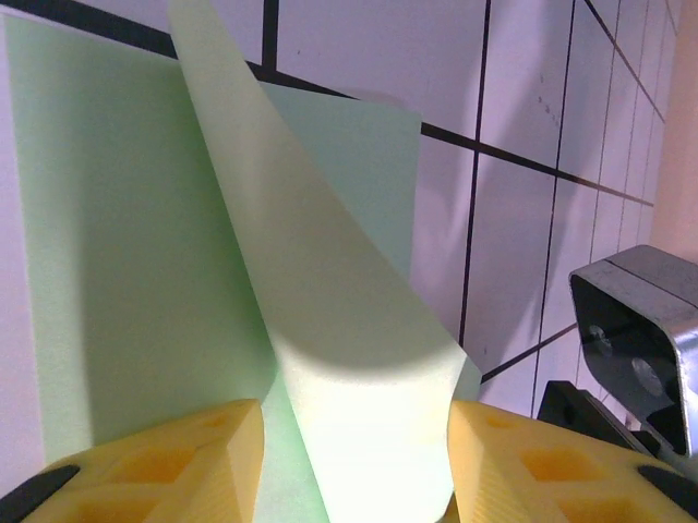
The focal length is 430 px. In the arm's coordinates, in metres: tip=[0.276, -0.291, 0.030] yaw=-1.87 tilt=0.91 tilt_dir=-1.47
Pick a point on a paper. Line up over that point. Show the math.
Paper: at (369, 362)
Going straight down, the gripper lands at: (353, 420)
Error right in the image ≈ -0.002 m
Error up in the image ≈ 0.015 m
Image right, in the arm's axes = (cos(yaw), sin(yaw)) = (cos(-1.87), sin(-1.87)) = (-0.295, -0.956)
Image up, in the arm's axes = (-sin(yaw), cos(yaw)) = (0.956, -0.295)
Move = error right × image right + error up × image up = -0.002 × (-0.295, -0.956) + 0.015 × (0.956, -0.295) = (0.015, -0.003) m
Goal = tip + move = (0.276, -0.291) + (0.015, -0.003) = (0.291, -0.294) m
Length of the move = √(0.015² + (-0.003)²) = 0.015 m
Already lined up (within 0.02 m)? 0.015 < 0.02, so yes
